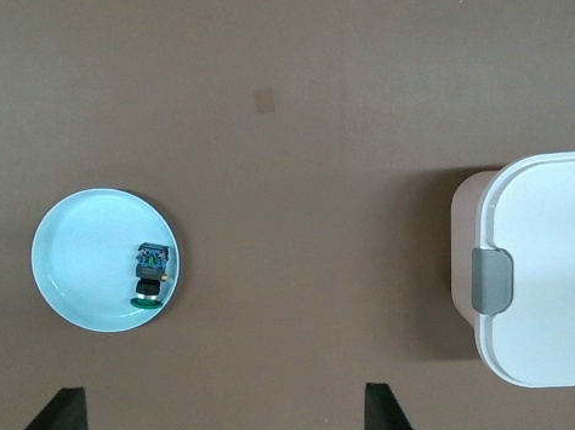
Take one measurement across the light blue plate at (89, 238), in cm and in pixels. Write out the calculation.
Physical size ≈ 18.3 cm
Edge pixels: (105, 189), (105, 331)
Size in the image = 331 - 189 = 142 px
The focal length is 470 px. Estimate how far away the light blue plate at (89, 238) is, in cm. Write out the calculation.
Distance from the camera = focal length · physical size / size in the image = 470 · 18.3 / 142 = 60.6 cm
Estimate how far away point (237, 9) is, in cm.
56.5
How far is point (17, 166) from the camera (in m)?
0.590
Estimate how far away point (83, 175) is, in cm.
59.1
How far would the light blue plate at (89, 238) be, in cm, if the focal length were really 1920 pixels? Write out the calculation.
Distance from the camera = focal length · physical size / size in the image = 1920 · 18.3 / 142 = 247.4 cm
